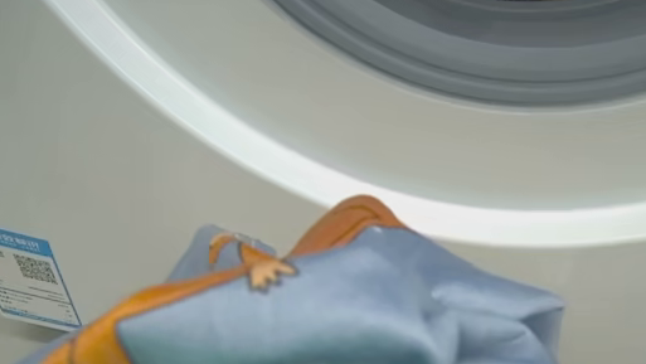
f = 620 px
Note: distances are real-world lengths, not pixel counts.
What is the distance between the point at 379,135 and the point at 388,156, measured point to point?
1.3 cm.
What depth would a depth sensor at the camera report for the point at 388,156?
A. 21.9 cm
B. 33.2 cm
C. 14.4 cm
B.
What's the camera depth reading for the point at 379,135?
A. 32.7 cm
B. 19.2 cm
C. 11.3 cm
A.
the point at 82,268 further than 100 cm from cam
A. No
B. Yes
A.
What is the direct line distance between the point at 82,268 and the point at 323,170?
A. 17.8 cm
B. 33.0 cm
A.
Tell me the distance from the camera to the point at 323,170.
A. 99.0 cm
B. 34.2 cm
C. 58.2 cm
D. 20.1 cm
B.
